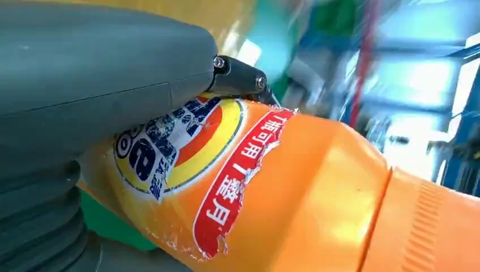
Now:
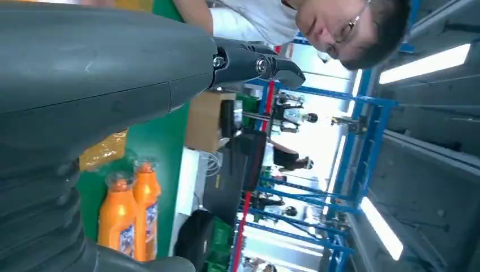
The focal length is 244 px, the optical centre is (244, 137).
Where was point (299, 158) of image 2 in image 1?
hidden
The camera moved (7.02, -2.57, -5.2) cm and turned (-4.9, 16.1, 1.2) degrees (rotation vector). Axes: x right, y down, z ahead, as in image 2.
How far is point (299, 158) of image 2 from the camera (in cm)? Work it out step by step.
In image 1: hidden, so can't triangulate
Estimated depth ≈ 283.7 cm
